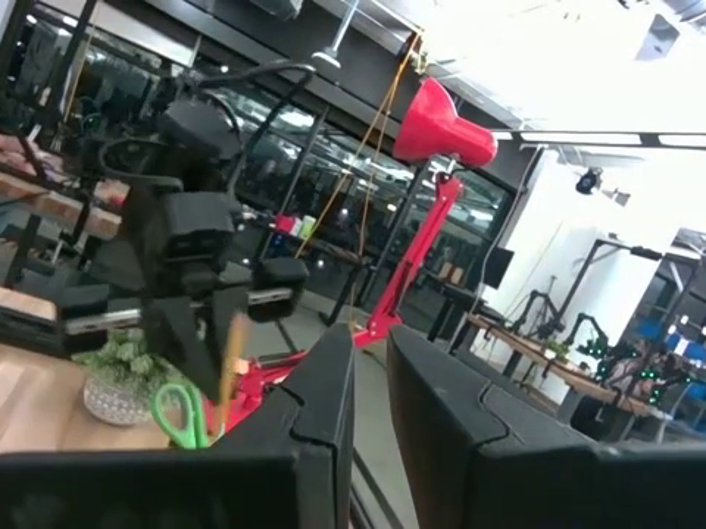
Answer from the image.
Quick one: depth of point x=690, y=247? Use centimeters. Point x=690, y=247 is at a depth of 469.3 cm.
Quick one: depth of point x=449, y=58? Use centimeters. Point x=449, y=58 is at a depth of 447.9 cm.
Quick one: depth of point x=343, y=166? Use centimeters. Point x=343, y=166 is at a depth of 487.5 cm.
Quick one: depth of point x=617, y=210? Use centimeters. Point x=617, y=210 is at a depth of 482.8 cm.
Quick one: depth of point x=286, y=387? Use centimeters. Point x=286, y=387 is at a depth of 7.3 cm.
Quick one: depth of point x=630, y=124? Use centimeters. Point x=630, y=124 is at a depth of 365.9 cm.
